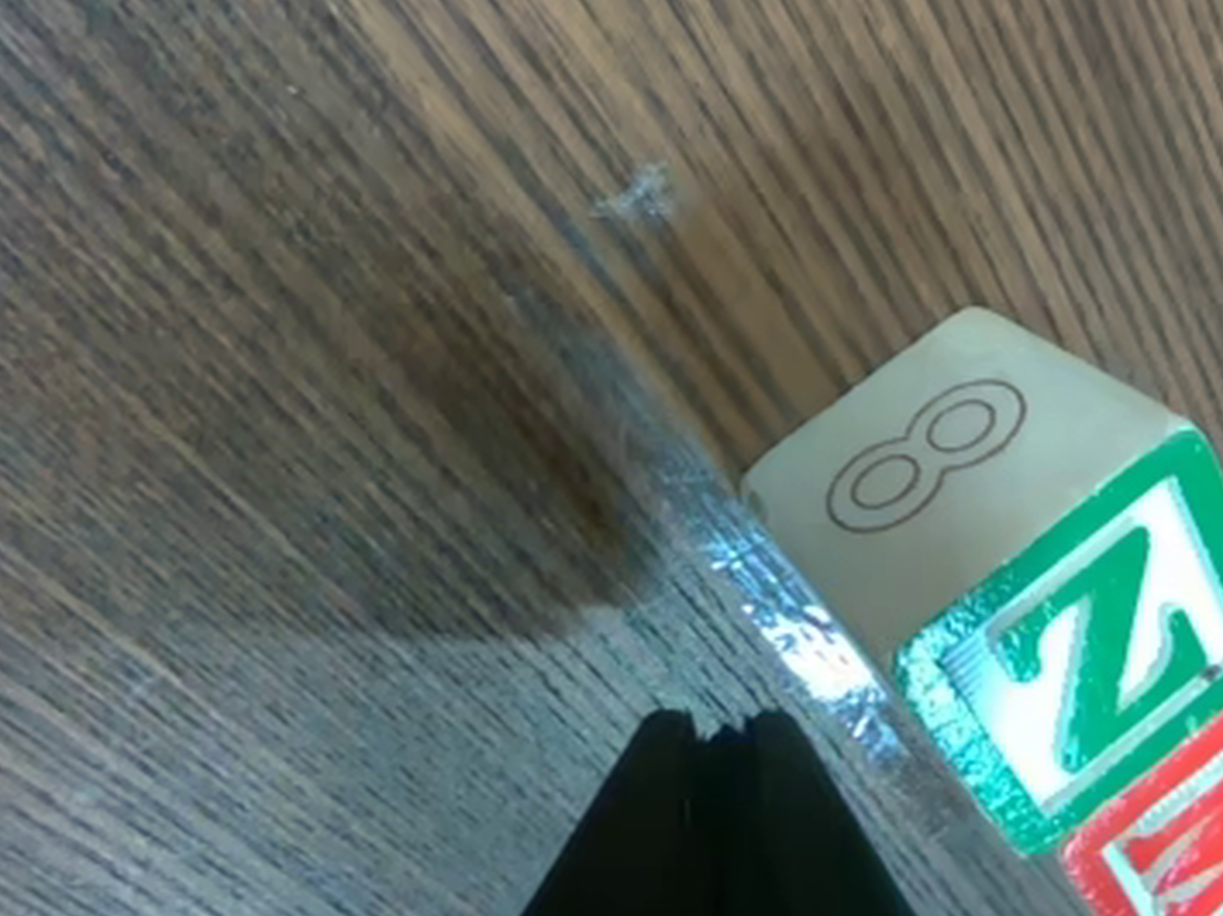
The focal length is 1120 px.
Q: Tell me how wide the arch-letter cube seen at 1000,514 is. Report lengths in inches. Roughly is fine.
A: ~1 inch
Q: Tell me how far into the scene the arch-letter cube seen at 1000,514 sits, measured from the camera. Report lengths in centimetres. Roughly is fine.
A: ~8 centimetres
